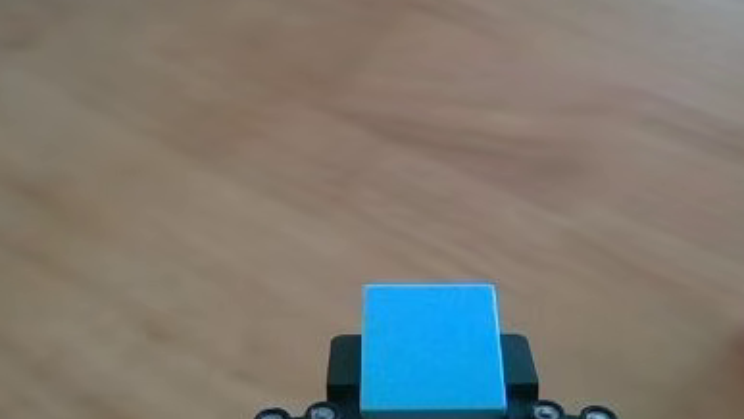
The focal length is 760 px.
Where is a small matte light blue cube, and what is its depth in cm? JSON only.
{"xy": [433, 396], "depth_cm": 15.4}
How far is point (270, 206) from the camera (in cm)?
27.4
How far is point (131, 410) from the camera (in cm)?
22.5
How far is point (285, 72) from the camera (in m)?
0.320
